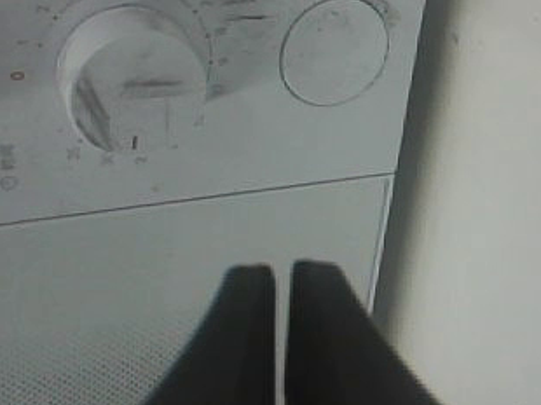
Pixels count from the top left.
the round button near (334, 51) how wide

1.4 in

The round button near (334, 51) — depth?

10.2 in

